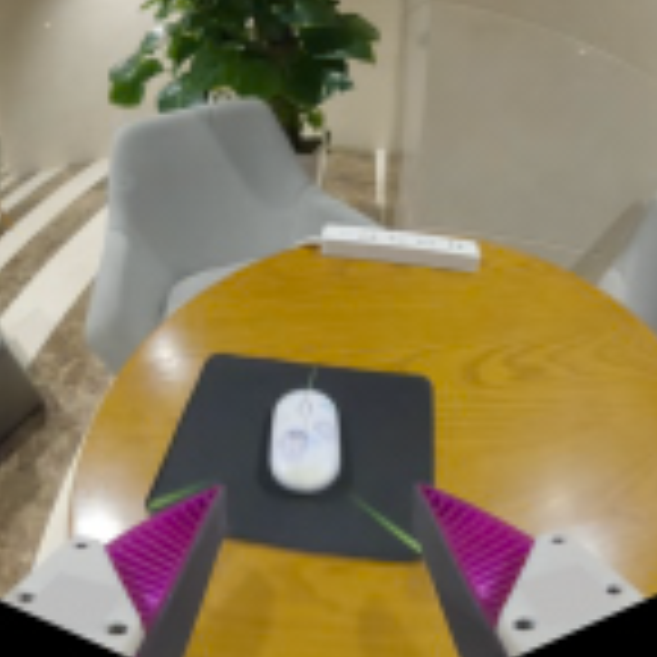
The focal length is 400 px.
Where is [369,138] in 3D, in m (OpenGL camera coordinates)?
(0.382, 1.770, -3.380)

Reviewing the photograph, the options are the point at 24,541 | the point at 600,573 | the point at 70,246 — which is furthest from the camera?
the point at 70,246

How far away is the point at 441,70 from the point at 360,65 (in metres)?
2.755

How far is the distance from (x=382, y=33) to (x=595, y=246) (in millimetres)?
2841

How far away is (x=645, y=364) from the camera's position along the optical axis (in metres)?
0.429

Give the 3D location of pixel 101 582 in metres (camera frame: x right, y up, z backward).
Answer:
(-0.057, -0.064, -0.072)

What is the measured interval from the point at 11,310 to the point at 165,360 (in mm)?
2006

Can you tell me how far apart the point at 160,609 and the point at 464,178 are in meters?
1.046

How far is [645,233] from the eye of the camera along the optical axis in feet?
2.598

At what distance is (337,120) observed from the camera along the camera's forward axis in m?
3.294

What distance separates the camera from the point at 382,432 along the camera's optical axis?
36.1 centimetres

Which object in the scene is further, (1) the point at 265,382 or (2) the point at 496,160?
(2) the point at 496,160

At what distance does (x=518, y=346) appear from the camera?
17.83 inches

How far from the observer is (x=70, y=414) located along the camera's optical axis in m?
1.216

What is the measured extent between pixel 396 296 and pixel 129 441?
1.206ft

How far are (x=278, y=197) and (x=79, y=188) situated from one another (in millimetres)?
2936

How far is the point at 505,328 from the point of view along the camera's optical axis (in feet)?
1.567

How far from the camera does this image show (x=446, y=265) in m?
0.564

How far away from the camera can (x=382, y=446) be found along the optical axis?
13.77 inches

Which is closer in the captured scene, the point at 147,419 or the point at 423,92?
the point at 147,419

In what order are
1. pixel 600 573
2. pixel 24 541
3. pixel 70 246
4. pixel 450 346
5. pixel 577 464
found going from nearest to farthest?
pixel 600 573, pixel 577 464, pixel 450 346, pixel 24 541, pixel 70 246

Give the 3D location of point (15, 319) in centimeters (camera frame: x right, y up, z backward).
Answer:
(-164.6, 6.6, -160.3)

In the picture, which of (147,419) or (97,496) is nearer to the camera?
(97,496)
